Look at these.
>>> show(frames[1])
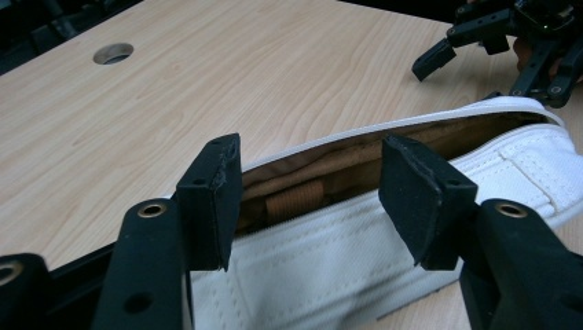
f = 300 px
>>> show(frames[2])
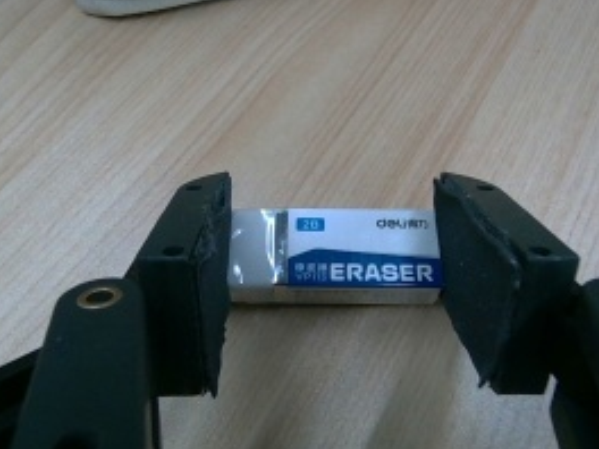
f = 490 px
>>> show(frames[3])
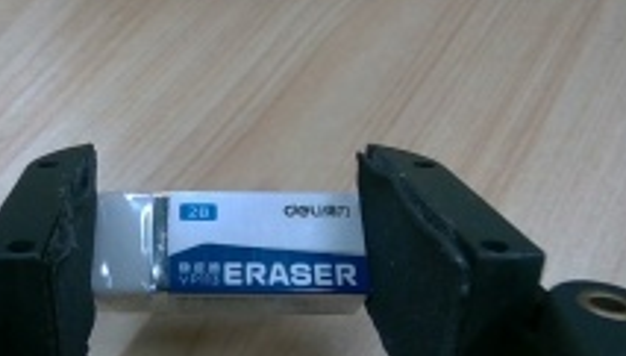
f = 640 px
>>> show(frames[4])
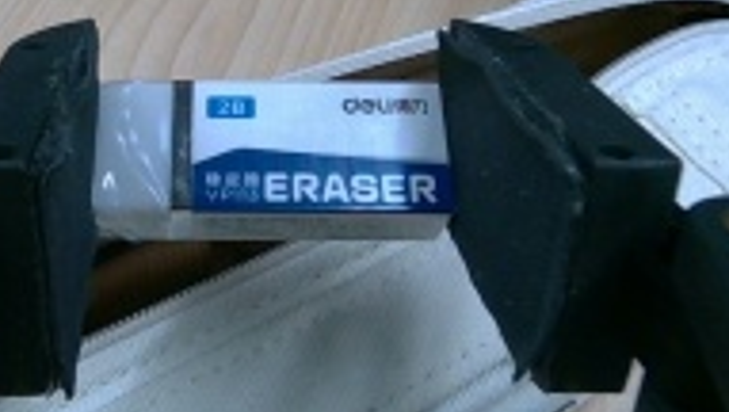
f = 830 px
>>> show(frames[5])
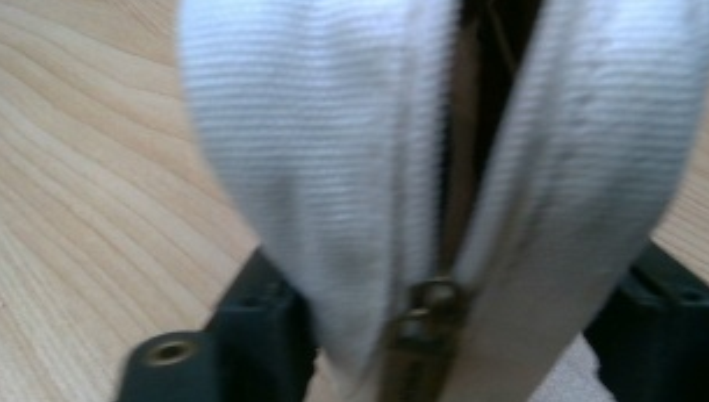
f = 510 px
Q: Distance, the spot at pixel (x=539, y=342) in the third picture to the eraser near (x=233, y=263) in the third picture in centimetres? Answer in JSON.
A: {"value_cm": 3.8}
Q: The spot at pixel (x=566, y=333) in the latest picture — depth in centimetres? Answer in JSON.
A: {"value_cm": 6.4}
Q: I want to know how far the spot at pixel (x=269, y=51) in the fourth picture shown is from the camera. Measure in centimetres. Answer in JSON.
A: {"value_cm": 28.1}
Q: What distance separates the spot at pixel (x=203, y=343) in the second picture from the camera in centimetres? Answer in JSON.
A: {"value_cm": 7.6}
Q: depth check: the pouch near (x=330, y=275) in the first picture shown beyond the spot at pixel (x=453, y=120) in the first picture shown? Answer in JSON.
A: {"value": false}
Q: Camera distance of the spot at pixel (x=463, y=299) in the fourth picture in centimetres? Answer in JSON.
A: {"value_cm": 12.7}
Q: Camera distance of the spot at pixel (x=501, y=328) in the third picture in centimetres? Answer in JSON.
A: {"value_cm": 7.8}
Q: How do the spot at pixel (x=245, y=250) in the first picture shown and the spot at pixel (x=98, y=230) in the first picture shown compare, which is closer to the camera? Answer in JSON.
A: {"value": "spot at pixel (x=245, y=250) in the first picture shown"}
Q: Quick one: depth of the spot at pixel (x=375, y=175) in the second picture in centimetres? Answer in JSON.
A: {"value_cm": 12.2}
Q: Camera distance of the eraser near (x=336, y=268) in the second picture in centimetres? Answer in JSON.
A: {"value_cm": 9.0}
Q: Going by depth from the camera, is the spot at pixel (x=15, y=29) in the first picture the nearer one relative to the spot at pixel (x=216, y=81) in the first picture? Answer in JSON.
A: {"value": false}
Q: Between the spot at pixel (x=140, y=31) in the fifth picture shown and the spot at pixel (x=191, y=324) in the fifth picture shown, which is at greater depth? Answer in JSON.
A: {"value": "spot at pixel (x=140, y=31) in the fifth picture shown"}
